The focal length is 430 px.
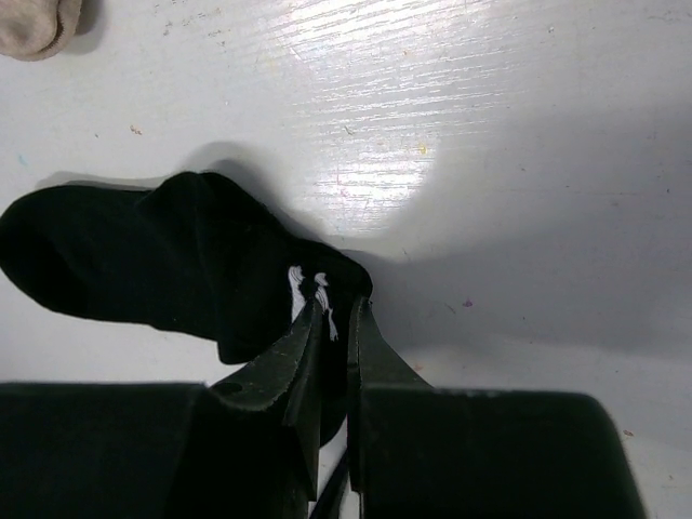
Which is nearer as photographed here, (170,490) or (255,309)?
(170,490)

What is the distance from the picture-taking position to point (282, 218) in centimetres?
16.0

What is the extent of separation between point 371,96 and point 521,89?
40 mm

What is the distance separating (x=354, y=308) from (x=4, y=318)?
1.357 ft

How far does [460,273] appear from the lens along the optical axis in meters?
0.137

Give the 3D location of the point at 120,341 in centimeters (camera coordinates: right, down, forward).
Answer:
(-16.1, 5.8, 29.1)

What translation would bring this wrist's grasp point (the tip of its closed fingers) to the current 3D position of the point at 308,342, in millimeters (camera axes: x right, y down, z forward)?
(-6, 2, -48)

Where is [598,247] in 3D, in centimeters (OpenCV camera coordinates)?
(6.5, -0.3, 11.2)

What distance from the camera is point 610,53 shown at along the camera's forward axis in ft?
0.296

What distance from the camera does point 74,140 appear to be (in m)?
0.196

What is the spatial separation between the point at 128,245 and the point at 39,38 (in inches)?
3.55

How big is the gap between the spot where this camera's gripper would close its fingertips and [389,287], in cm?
2.0

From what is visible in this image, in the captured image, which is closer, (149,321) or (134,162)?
(134,162)

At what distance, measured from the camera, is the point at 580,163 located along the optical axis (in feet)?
0.342

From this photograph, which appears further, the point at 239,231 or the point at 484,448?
the point at 239,231

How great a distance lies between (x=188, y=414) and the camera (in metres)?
0.033

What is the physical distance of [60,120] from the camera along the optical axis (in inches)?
7.58

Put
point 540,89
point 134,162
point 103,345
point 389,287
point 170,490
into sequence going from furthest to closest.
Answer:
point 103,345, point 134,162, point 389,287, point 540,89, point 170,490

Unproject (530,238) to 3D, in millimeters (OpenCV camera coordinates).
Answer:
(50, -5, 120)

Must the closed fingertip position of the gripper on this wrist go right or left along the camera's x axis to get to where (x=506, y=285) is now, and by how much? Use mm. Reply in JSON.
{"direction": "right", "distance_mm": 52}

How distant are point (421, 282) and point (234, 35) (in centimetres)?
9.9

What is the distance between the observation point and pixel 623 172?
0.101 metres

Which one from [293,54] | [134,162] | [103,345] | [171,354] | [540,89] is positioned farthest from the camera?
[103,345]

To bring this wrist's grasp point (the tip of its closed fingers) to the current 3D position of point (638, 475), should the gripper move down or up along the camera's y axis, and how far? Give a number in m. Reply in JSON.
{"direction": "down", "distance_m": 0.057}

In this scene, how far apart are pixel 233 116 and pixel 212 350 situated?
14.2 cm

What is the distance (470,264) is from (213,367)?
17.5 cm

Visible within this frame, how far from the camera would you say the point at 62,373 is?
0.393 metres
